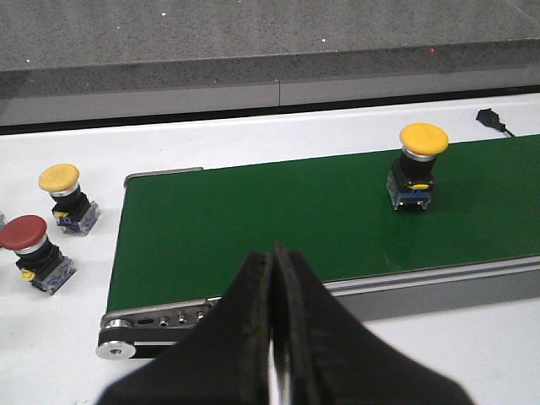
Input: In the real world, how wide is the yellow button at column 423, row 138?
Options: 17 cm | 4 cm | 2 cm | 8 cm
Output: 4 cm
Input: How far off is the red button at column 25, row 231 from the yellow button at column 423, row 138?
Options: 16 cm | 7 cm | 35 cm
Output: 35 cm
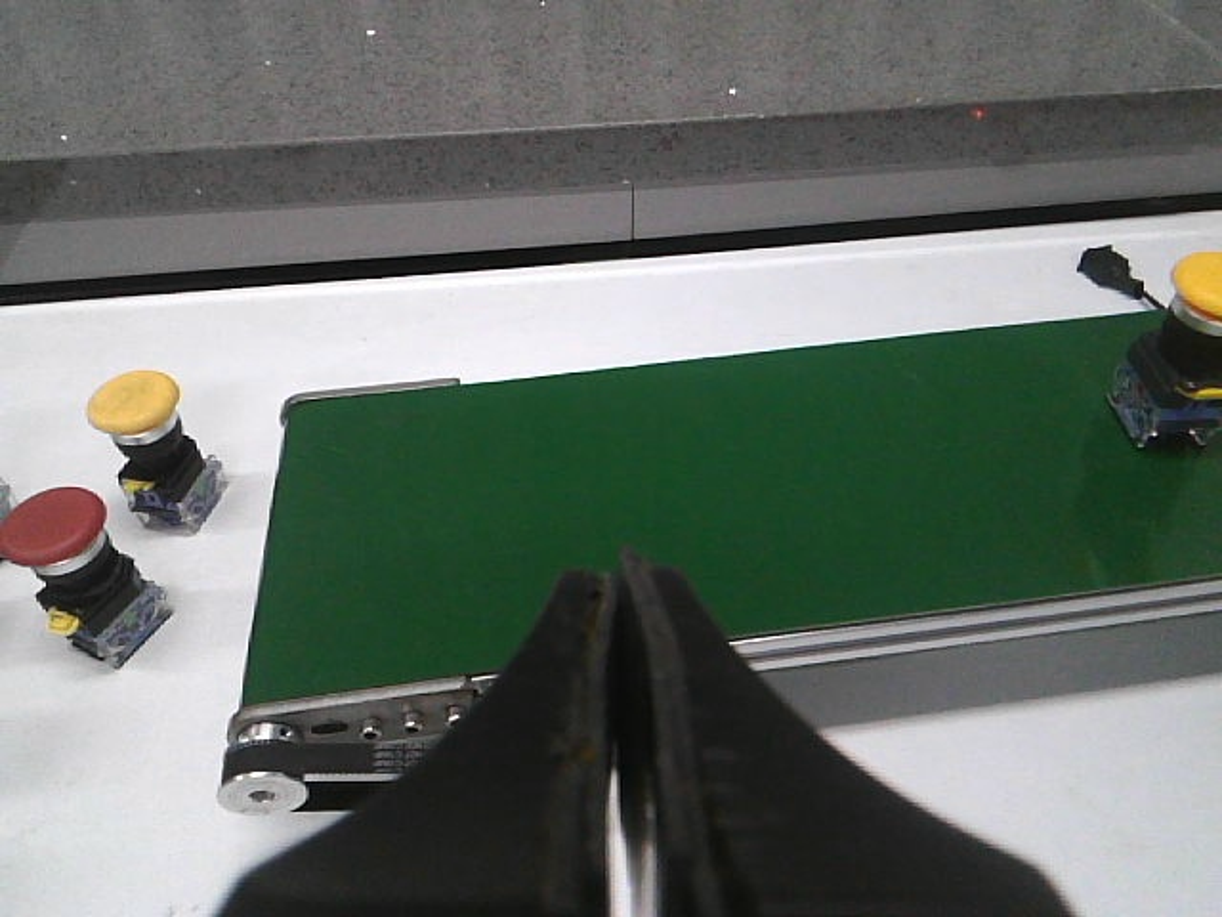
Input: How far off is the red button at column 58, row 524 from the yellow button at column 138, row 400?
Options: 7 cm | 4 cm
Output: 7 cm
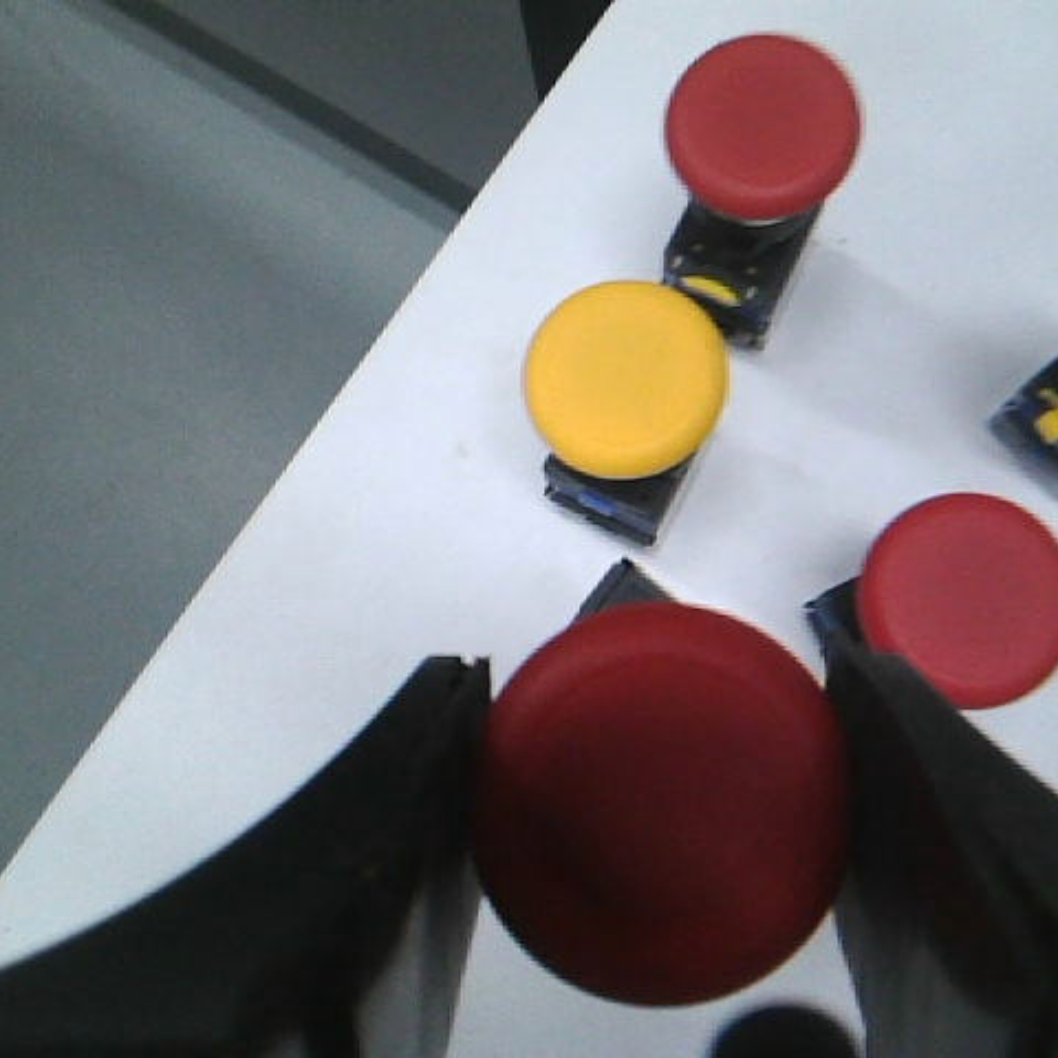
Input: How far off is the red button at column 660, row 836 from the yellow button at column 624, row 364?
Options: 11 cm | 28 cm | 17 cm | 44 cm
Output: 11 cm
